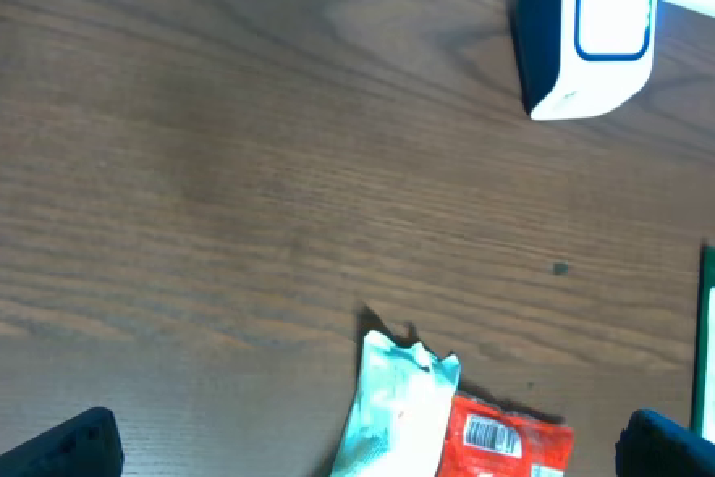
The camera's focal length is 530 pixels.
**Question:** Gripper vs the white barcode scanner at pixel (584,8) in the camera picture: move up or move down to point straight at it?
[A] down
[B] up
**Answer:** B

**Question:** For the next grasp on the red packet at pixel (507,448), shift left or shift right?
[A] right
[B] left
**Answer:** A

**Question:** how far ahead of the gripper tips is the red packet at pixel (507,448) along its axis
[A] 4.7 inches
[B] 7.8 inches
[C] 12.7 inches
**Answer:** B

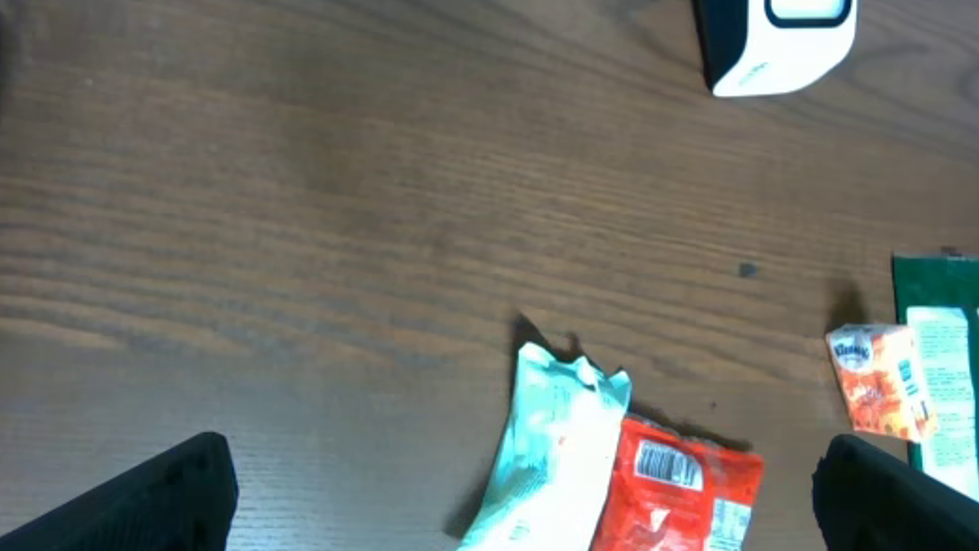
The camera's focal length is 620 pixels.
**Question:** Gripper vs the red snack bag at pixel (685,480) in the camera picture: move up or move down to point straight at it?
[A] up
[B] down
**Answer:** B

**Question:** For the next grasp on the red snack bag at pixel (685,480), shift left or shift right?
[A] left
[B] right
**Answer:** B

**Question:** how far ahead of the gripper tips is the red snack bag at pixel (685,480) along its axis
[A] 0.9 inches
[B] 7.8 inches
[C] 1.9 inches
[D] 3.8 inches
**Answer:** B

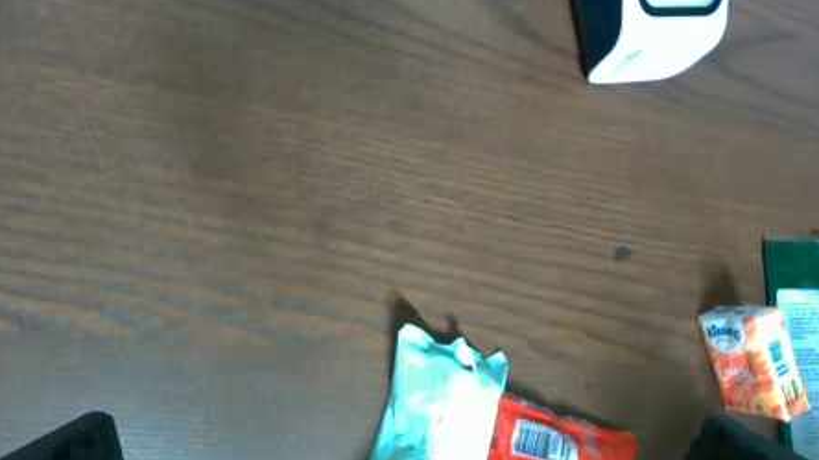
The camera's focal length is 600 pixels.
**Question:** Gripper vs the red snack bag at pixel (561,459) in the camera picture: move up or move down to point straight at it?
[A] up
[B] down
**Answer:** B

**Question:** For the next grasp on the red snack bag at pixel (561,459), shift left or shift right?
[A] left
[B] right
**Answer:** B

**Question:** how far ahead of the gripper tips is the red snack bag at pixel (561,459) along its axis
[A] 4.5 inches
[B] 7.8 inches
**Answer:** B

